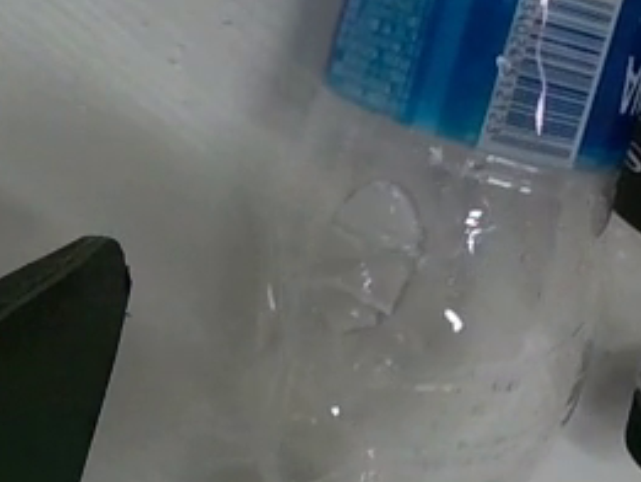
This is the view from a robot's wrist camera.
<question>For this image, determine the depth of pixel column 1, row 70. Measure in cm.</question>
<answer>About 19.1cm from the camera.</answer>
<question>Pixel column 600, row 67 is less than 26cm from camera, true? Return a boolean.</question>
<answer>True</answer>
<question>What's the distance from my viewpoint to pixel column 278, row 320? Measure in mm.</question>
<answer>About 206mm from the camera.</answer>
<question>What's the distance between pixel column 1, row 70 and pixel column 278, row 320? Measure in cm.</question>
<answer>Looks like 7.4cm.</answer>
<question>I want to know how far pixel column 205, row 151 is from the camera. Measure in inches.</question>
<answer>Depth: 8.0in.</answer>
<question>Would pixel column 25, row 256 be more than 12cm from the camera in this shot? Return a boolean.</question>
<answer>True</answer>
